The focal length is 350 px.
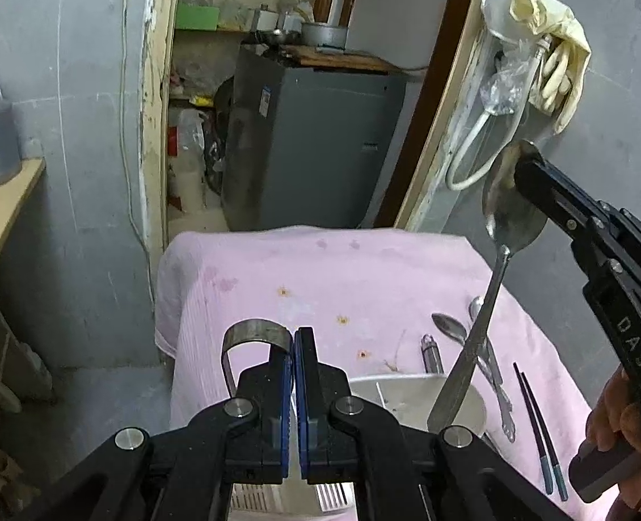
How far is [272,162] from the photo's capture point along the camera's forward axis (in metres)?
1.092

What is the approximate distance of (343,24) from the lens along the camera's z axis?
4.865 ft

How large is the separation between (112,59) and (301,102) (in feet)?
2.098

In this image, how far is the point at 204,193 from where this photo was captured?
1620mm

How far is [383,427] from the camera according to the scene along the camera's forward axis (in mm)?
69

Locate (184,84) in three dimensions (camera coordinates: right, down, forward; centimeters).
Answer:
(-71.2, -94.0, 159.6)

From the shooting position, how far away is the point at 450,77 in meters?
0.761

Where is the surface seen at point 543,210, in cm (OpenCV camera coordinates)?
(10.7, -2.2, 14.1)

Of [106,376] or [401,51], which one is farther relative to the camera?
[401,51]

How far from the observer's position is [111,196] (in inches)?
24.13

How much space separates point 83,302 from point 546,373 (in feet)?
3.263

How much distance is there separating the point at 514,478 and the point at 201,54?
6.501ft

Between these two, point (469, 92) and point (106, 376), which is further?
point (106, 376)

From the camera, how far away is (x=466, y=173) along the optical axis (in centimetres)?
89.7

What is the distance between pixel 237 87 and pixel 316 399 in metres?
1.439

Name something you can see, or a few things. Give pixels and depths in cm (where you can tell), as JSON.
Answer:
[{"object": "spoon", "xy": [514, 217], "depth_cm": 15.6}, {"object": "metal strip", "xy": [253, 336]}]

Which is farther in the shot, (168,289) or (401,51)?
(401,51)

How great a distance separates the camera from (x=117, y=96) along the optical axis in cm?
49.2
